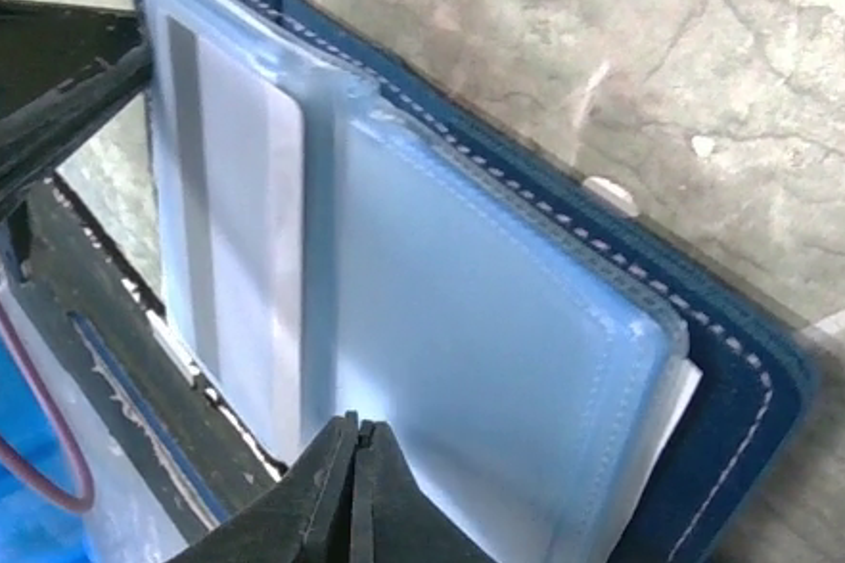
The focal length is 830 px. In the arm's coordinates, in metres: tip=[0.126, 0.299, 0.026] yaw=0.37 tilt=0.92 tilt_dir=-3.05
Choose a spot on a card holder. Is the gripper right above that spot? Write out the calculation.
Card holder: at (411, 136)
Spot straight below the gripper: (424, 401)
Error right in the image ≈ 0.002 m
Error up in the image ≈ 0.056 m
Image right, in the arm's axes = (cos(yaw), sin(yaw)) = (cos(0.37), sin(0.37)) = (0.932, 0.362)
Image up, in the arm's axes = (-sin(yaw), cos(yaw)) = (-0.362, 0.932)
Move = error right × image right + error up × image up = 0.002 × (0.932, 0.362) + 0.056 × (-0.362, 0.932) = (-0.018, 0.053) m
New position = tip + move = (0.126, 0.299) + (-0.018, 0.053) = (0.108, 0.352) m
Length of the move = √((-0.018)² + 0.053²) = 0.056 m
Lined up (within 0.02 m)? 0.056 ≥ 0.02, so no
